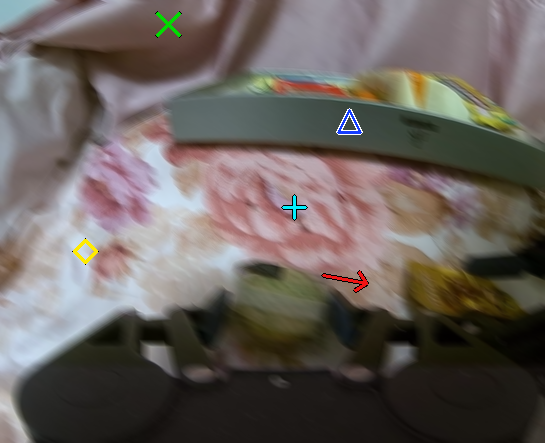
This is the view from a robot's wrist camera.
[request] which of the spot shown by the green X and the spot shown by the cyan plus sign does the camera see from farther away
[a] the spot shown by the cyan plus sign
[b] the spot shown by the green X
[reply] [b]
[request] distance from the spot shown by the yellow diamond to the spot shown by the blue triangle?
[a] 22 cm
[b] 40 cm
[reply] [a]
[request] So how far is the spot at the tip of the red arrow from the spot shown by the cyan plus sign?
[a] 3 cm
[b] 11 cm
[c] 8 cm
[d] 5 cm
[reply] [c]
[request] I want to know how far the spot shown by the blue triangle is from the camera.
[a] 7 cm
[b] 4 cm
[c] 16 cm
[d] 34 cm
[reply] [c]
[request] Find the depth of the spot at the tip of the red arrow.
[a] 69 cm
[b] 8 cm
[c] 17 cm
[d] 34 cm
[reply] [c]
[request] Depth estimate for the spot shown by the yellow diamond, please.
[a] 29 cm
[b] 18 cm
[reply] [b]
